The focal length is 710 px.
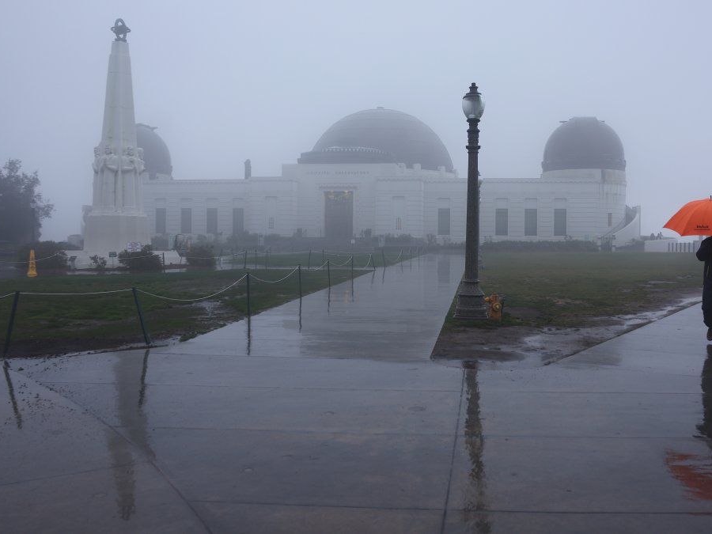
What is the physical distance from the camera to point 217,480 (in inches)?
173

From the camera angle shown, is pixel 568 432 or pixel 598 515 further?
pixel 568 432

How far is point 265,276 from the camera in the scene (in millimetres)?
25564

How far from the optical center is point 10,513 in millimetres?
4002

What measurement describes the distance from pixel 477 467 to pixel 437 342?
5.01m

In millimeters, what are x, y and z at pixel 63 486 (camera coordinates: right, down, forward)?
(-1757, 1320, 4377)

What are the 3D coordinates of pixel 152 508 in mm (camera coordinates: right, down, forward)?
(-1126, 1337, 4004)

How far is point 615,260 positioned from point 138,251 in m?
28.8

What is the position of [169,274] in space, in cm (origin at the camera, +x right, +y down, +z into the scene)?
(-703, 30, 2729)

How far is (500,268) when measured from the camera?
33422mm

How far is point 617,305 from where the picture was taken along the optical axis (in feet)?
49.2

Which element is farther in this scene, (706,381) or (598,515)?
(706,381)

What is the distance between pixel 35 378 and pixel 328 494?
183 inches

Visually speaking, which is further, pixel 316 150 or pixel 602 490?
pixel 316 150

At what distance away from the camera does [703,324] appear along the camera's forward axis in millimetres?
11138

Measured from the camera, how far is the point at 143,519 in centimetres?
387

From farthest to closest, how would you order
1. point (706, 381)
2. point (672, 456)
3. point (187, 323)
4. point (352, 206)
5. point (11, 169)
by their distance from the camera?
point (352, 206), point (11, 169), point (187, 323), point (706, 381), point (672, 456)

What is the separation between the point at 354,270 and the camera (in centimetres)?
2902

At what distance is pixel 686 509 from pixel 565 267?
3261 cm

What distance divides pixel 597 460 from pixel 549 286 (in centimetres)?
1678

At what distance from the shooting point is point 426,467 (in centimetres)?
453

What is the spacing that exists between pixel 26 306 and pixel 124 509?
40.6 feet

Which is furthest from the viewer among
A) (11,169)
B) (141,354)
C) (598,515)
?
(11,169)
